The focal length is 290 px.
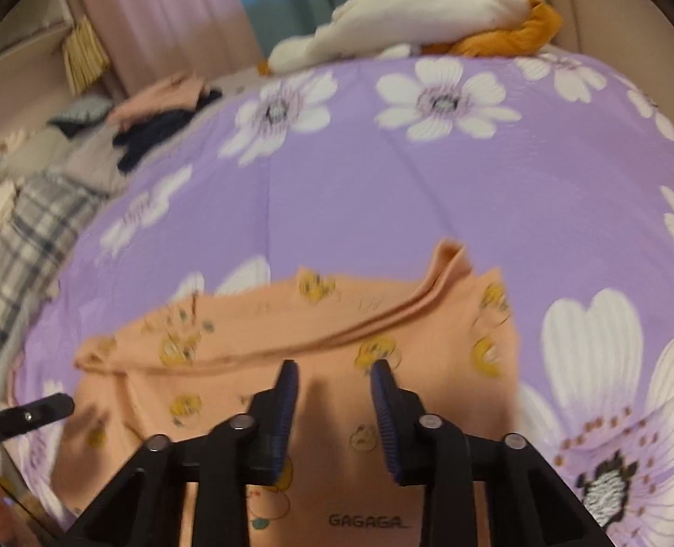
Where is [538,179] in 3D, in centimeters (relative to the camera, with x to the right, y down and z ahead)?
(19.7, -9.7, 22.2)

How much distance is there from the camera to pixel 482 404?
0.105 m

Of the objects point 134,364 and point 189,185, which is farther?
point 189,185

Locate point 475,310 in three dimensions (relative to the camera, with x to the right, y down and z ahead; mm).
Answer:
(74, 19, 140)

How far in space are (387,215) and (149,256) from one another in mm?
309

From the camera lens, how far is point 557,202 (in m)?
0.198

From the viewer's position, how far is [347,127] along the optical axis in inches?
15.57

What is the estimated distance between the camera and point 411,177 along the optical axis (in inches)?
10.55

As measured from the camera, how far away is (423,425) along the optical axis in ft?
0.236

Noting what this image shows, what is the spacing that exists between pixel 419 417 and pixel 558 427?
0.099 meters

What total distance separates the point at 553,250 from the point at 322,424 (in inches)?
7.71

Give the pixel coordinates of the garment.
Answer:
[316, 348]

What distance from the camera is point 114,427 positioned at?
14.0cm

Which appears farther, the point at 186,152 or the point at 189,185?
the point at 186,152

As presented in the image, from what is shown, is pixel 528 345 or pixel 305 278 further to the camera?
pixel 305 278

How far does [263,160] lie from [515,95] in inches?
16.96

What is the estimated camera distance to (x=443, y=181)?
0.251 metres

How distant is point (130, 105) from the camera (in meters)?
0.515
